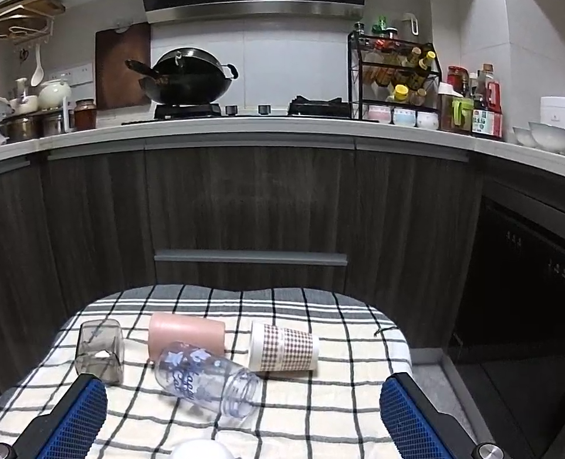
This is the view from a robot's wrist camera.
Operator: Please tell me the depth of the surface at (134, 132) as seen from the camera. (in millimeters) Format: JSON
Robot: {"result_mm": 946}
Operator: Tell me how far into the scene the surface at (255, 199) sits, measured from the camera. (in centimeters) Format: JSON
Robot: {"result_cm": 104}
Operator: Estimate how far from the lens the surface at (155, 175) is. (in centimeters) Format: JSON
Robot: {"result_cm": 101}
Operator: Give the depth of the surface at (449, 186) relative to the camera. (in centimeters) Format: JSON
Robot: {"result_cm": 102}
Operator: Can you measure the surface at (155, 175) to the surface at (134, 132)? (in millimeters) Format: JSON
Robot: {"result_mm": 147}
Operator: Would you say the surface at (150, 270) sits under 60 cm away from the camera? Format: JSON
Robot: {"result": false}
